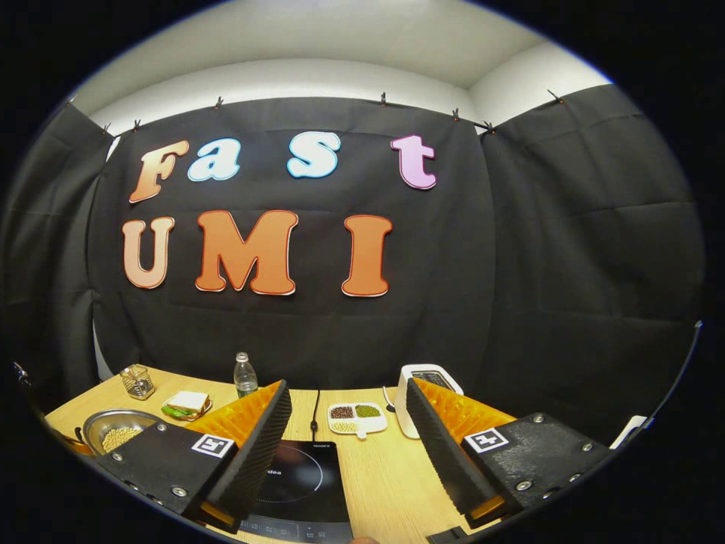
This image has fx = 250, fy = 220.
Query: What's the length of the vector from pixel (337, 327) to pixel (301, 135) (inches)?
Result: 32.0 inches
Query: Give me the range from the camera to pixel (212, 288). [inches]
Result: 27.8 inches
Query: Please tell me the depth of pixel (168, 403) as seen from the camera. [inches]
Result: 15.6 inches
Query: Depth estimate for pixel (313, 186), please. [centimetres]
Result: 76.1 centimetres
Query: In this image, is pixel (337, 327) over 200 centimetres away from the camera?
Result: No
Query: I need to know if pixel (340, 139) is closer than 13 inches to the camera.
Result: No
